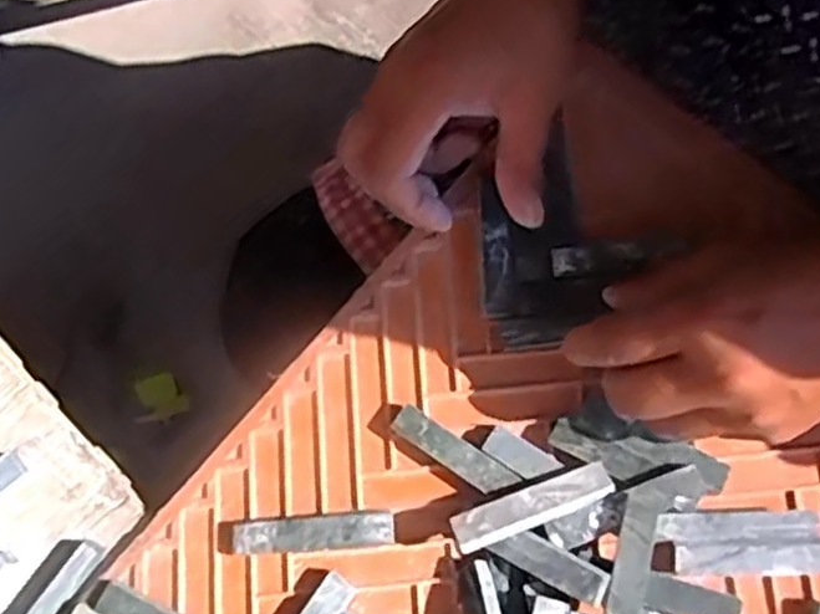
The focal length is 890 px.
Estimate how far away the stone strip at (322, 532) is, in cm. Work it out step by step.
Edge pixels: (230, 540), (394, 527)
Actual size ≈ 6.7 cm
Size in the image = √((394 - 230)² + (540 - 527)²) = 165 px
Depth = focal length × actual size / size in the image = 890 × 6.7 / 165 = 36.1 cm
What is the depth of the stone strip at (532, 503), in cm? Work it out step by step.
Edge pixels: (454, 538), (608, 476)
Actual size ≈ 6.5 cm
Size in the image = √((608 - 454)² + (538 - 476)²) = 166 px
Depth = focal length × actual size / size in the image = 890 × 6.5 / 166 = 34.8 cm
